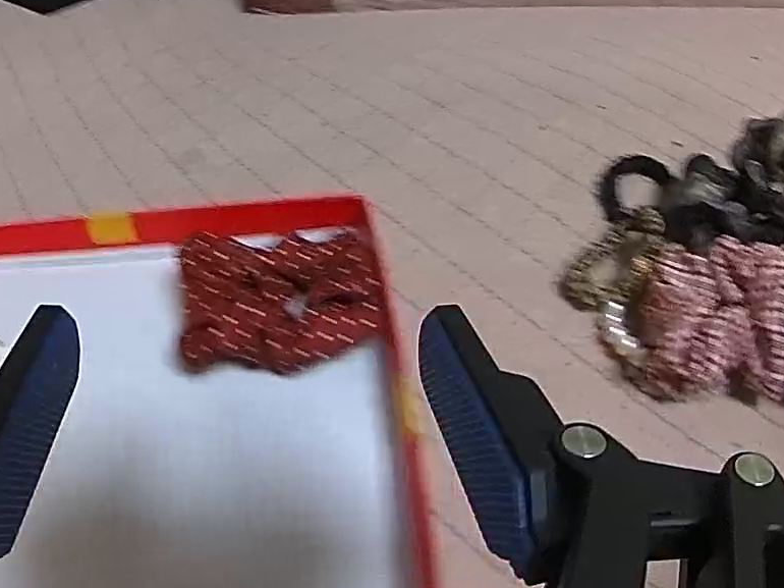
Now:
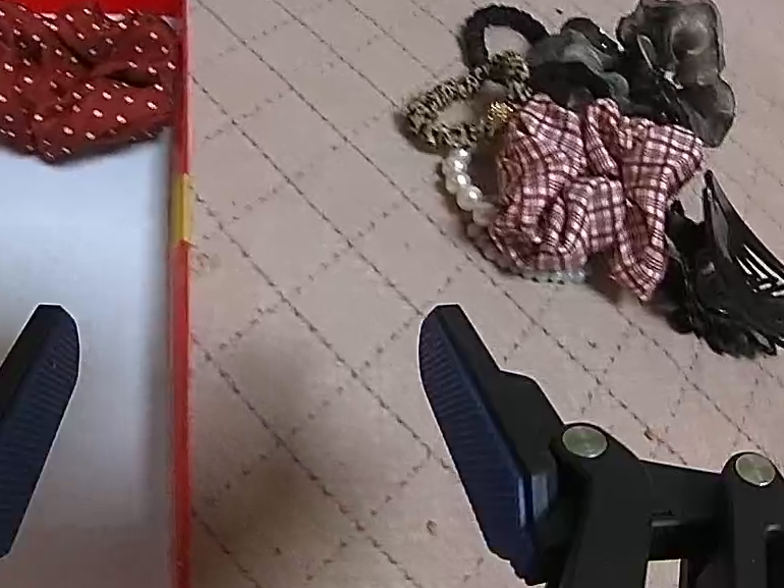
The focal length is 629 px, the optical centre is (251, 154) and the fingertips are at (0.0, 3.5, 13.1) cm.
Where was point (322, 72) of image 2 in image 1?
[492, 257]
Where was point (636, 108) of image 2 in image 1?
[754, 230]
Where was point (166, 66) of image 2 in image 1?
[369, 283]
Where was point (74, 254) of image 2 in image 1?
[316, 448]
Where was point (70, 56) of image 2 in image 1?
[288, 284]
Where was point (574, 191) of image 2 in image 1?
[709, 326]
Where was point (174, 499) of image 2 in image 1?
out of view
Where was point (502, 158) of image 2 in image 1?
[648, 306]
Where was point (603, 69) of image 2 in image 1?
[722, 201]
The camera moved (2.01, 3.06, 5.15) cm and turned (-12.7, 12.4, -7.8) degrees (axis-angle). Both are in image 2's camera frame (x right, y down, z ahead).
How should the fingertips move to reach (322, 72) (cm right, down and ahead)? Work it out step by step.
Match in image 1: (492, 257)
Lens distortion: too large to triangulate
Depth ≈ 28.3 cm
Right of the camera = (x - centre x) · depth / focal length = (322 - 251) · 28.3 / 629 = 3.2 cm
Down from the camera = (y - centre y) · depth / focal length = (72 - 154) · 28.3 / 629 = -3.7 cm
From the fingertips = (right, down, depth) - fingertips = (3.2, -3.7, 28.3) - (0.0, 3.5, 13.1) = (3.2, -7.2, 15.2) cm
Between the fingers? no
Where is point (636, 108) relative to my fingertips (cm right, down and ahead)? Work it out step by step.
Match in image 1: (754, 230)
Lens distortion: too large to triangulate
Depth ≈ 25.0 cm
Right of the camera ≈ 17.8 cm
Down from the camera ≈ -2.1 cm
From the fingertips = (right, down, depth) - fingertips = (17.8, -2.1, 25.0) - (0.0, 3.5, 13.1) = (17.8, -5.6, 11.9) cm
Between the fingers? no
